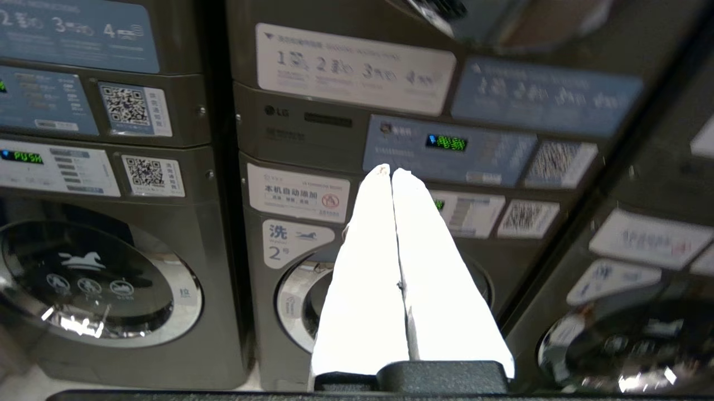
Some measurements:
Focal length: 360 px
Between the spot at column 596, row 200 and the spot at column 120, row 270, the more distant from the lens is the spot at column 120, row 270.
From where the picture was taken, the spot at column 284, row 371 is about 118 cm away.
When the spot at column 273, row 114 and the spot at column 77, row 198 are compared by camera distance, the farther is the spot at column 77, row 198.
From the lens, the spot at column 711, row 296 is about 83 cm away.
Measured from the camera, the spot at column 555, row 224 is 77 cm away.
